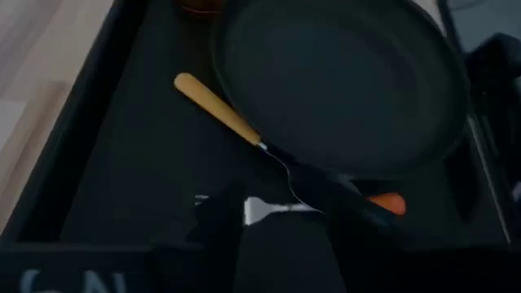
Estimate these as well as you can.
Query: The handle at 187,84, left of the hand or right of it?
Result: Left.
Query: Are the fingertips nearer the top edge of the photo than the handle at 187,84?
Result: No.
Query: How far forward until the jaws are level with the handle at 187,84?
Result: 14.0 cm.
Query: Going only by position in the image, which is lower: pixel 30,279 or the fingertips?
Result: Pixel 30,279.
